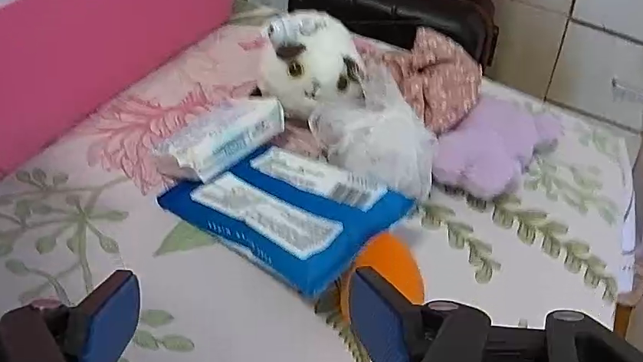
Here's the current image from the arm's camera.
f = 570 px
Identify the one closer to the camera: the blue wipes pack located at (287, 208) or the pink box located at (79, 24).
blue wipes pack

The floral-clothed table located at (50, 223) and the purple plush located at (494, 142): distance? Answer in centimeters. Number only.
27.7

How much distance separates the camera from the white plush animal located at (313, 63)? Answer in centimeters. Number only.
36.5

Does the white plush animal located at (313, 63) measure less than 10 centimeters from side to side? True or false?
True.

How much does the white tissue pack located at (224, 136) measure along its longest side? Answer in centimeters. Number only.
8.6

